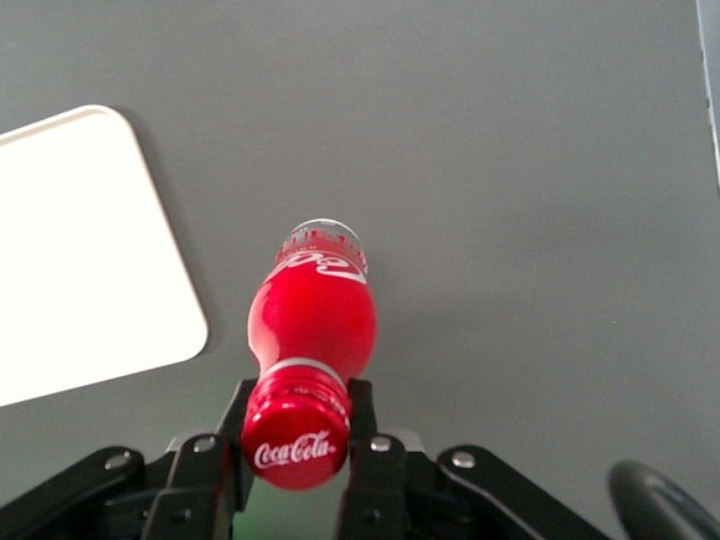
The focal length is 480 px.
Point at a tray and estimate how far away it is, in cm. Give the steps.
Pixel: (44, 261)
Edges: (6, 133), (70, 388)
Apparent size = sqrt((70 - 6)^2 + (388 - 133)^2) = 263 px
True size: about 27.5 cm
Distance from the camera = focal length * true size / apparent size = 480 * 27.5 / 263 = 50.2 cm
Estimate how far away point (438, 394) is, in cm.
49.6
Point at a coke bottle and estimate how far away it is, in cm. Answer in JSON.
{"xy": [309, 328], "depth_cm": 16.2}
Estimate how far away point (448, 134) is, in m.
0.435
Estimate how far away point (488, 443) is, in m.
0.506
